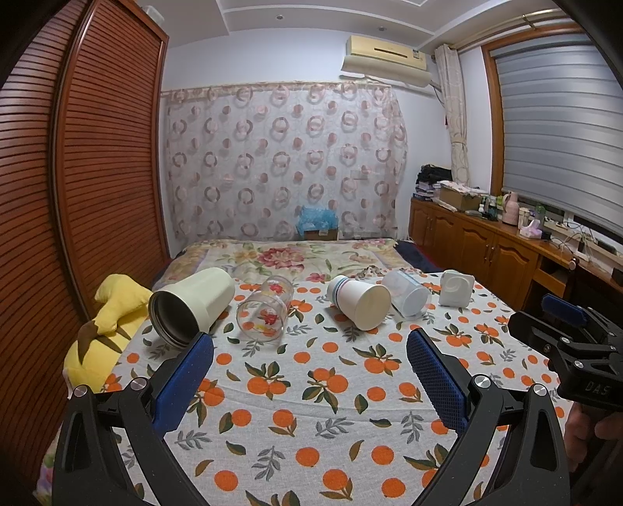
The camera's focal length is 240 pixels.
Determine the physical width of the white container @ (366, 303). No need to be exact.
6 centimetres
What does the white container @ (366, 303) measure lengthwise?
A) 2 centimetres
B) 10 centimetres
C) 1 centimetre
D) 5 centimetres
B) 10 centimetres
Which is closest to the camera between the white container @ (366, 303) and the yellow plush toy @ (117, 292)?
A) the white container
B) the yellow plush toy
A) the white container
